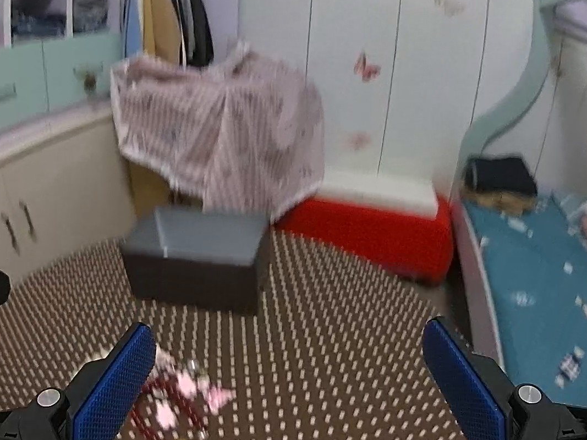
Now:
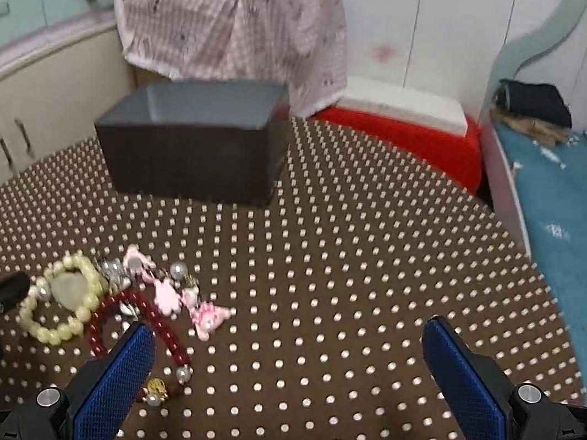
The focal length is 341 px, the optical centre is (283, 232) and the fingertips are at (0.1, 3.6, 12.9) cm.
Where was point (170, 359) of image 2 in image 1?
[191, 426]
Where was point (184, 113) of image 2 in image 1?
[188, 242]
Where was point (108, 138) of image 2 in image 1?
[130, 260]
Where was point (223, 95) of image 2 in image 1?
[219, 227]
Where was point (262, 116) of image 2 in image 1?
[252, 246]
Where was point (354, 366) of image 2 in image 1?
out of view
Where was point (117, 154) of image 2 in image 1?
[136, 272]
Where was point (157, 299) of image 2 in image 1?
[179, 385]
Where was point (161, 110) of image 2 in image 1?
[171, 242]
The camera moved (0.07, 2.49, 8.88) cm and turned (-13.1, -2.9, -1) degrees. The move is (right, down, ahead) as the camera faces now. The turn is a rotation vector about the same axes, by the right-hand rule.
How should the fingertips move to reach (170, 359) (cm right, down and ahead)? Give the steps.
In image 1: (191, 426)
Lens distortion: too large to triangulate
Estimated depth ≈ 17.0 cm
Right of the camera ≈ -6.2 cm
Down from the camera ≈ 7.0 cm
Offset = (right, down, depth) − fingertips = (-6.2, 7.0, 17.0) − (0.1, 3.6, 12.9) = (-6.3, 3.4, 4.1) cm
Between the fingers? no
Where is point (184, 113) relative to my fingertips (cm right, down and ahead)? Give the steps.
In image 1: (188, 242)
Lens distortion: too large to triangulate
Estimated depth ≈ 23.3 cm
Right of the camera ≈ -7.3 cm
Down from the camera ≈ -8.8 cm
Offset = (right, down, depth) − fingertips = (-7.3, -8.8, 23.3) − (0.1, 3.6, 12.9) = (-7.4, -12.4, 10.4) cm
Between the fingers? no
